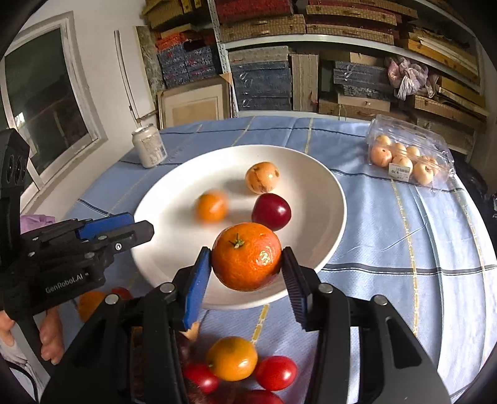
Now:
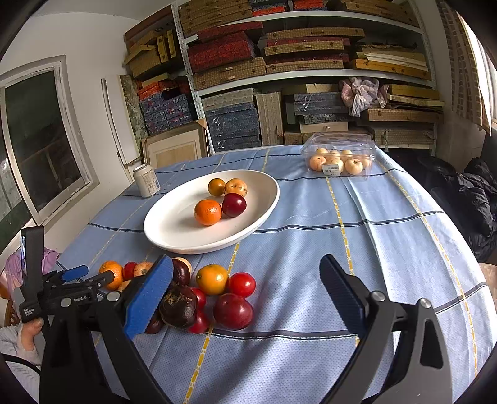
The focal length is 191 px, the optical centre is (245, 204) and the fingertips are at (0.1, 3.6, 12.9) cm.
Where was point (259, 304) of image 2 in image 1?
[294, 393]
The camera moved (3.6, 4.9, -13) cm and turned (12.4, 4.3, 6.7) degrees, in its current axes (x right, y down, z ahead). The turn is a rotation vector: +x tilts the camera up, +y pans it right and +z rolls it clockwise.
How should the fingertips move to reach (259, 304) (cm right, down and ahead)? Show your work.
Match in image 1: (294, 393)
Lens distortion: too large to triangulate
Depth: about 19.0 cm
Right of the camera: about 1.5 cm
Down from the camera: about 10.9 cm
From the fingertips = (right, down, depth) - fingertips = (1.5, 10.9, 19.0) - (0.1, 3.6, 12.9) = (1.4, 7.3, 6.1) cm
Between the fingers? no
